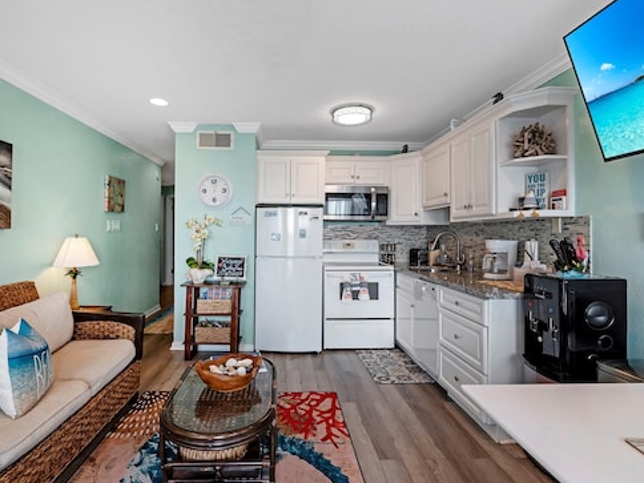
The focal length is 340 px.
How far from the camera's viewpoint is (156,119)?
335 cm

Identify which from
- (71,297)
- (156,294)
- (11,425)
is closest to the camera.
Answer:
(11,425)

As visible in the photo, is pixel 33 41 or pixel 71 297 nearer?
pixel 33 41

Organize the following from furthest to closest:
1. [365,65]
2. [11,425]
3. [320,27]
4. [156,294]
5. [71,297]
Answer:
[156,294]
[71,297]
[365,65]
[320,27]
[11,425]

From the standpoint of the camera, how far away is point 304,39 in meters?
2.00

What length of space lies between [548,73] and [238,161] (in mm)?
2773

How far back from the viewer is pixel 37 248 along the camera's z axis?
2.62m

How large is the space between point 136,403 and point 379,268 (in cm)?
263

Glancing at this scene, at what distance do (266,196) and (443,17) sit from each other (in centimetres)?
246

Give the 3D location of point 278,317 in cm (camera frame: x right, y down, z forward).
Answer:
(-49, 82, 370)

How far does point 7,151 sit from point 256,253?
7.44ft

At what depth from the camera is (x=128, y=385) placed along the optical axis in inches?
92.9

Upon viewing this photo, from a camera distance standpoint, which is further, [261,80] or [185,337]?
[185,337]

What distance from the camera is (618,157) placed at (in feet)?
5.75

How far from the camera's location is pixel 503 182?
2.71m

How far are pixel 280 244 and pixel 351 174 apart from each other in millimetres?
1304

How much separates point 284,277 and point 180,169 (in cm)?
165

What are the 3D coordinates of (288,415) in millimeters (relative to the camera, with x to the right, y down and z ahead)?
(-257, 1239, 2459)

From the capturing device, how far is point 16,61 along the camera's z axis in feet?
7.01

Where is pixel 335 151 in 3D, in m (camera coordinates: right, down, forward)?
(0.16, -1.20, 4.45)

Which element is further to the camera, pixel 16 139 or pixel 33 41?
pixel 16 139

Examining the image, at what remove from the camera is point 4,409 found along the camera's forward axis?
4.79ft

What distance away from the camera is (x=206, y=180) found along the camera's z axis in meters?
3.61
